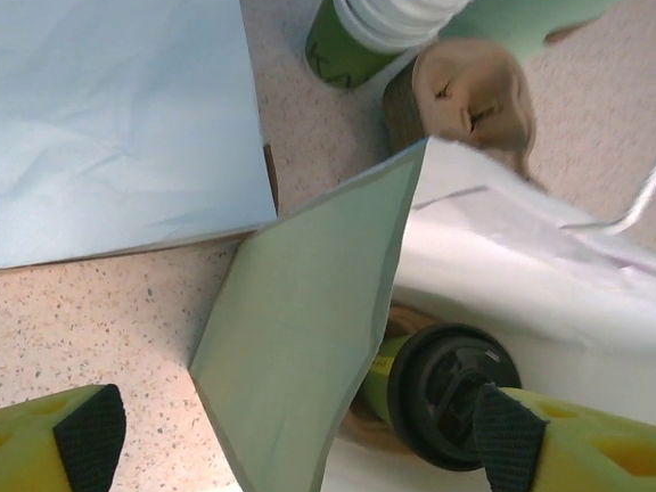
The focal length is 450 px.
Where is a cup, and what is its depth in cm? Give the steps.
Position in the image: (426, 377)
Edge pixels: (410, 448), (469, 326)
Size in pixels = sqrt((469 - 410)^2 + (448 - 326)^2) = 136 px
Actual size: about 8.1 cm
Depth = focal length * actual size / size in pixels = 450 * 8.1 / 136 = 26.8 cm
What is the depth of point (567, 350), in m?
0.281
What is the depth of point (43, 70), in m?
0.280
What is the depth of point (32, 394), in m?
0.311
